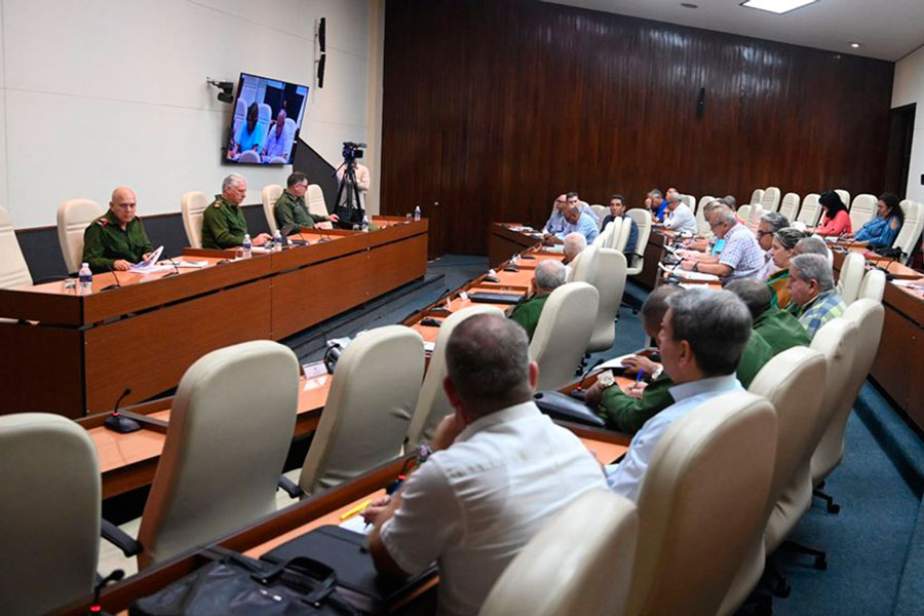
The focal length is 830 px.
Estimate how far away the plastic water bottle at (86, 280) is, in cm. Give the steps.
Opposite edges: (85, 262), (85, 294)
True size ~ 16.4 cm
Apparent size = 294 - 262 = 32 px
Distance from the camera = focal length * true size / apparent size = 830 * 16.4 / 32 = 425.4 cm
